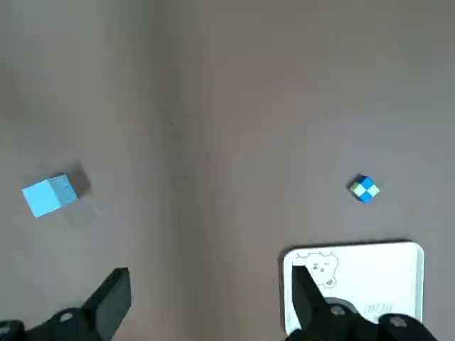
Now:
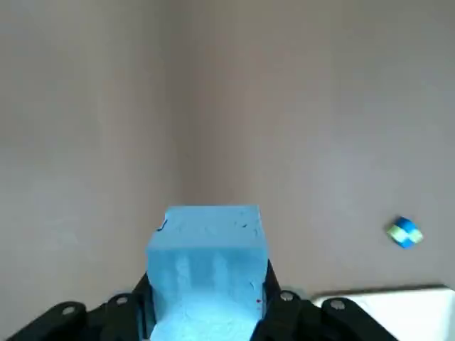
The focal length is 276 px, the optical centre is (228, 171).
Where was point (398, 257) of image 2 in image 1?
[361, 212]
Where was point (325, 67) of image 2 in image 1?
[281, 45]
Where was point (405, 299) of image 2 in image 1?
[371, 252]
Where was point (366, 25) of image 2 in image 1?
[314, 10]
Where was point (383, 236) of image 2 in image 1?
[346, 193]
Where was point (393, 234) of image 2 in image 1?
[354, 189]
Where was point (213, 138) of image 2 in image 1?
[191, 107]
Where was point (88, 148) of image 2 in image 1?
[92, 119]
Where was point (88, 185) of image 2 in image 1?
[92, 149]
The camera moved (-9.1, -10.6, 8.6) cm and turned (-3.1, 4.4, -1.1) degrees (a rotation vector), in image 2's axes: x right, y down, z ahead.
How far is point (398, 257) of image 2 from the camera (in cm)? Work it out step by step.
Same point in image 1: (361, 212)
Lens distortion: small
With the camera's turn undone = (361, 212) rotated by (3.1, -4.4, 1.1) degrees = (334, 198)
Shift in x = 334 - 398 = -64 px
Pixels from centre = 334 - 228 = 106 px
Depth = (focal length · move right - pixels from centre · move ahead) / shift = (276 · (-9.1) - 106 · 8.6) / (-64) = (-2511.6 - 911.6) / (-64) = -3423.2 / (-64) = 53.5 cm
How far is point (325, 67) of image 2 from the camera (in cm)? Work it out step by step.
Same point in image 1: (281, 45)
Lens distortion: small
With the camera's turn undone = (281, 45) rotated by (3.1, -4.4, 1.1) degrees = (263, 29)
Shift in x = 263 - 325 = -62 px
Pixels from centre = 263 - 228 = 35 px
Depth = (focal length · move right - pixels from centre · move ahead) / shift = (276 · (-9.1) - 35 · 8.6) / (-62) = (-2511.6 - 301) / (-62) = -2812.6 / (-62) = 45.4 cm
